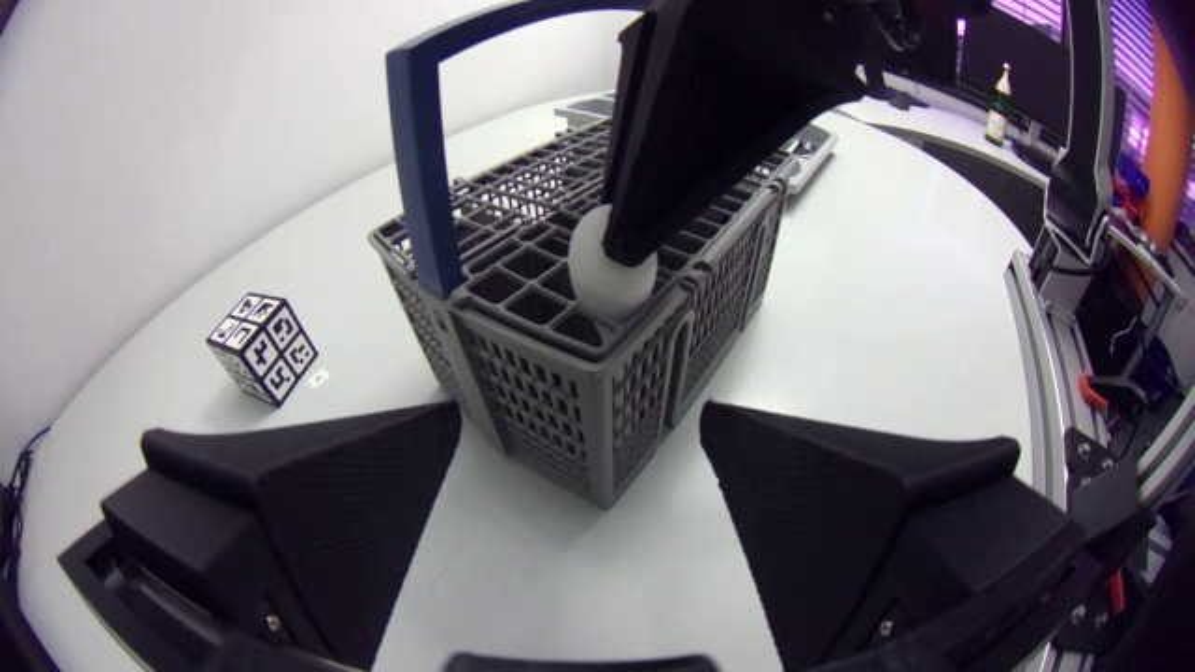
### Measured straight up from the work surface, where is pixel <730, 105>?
18.5 cm

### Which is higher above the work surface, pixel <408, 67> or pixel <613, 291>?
pixel <408, 67>

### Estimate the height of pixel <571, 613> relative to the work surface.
0.0 cm

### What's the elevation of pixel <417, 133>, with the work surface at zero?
17.9 cm

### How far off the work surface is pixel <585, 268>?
13.8 cm

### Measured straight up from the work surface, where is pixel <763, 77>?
19.3 cm

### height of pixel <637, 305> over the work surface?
12.3 cm

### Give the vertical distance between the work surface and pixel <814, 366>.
0.0 cm

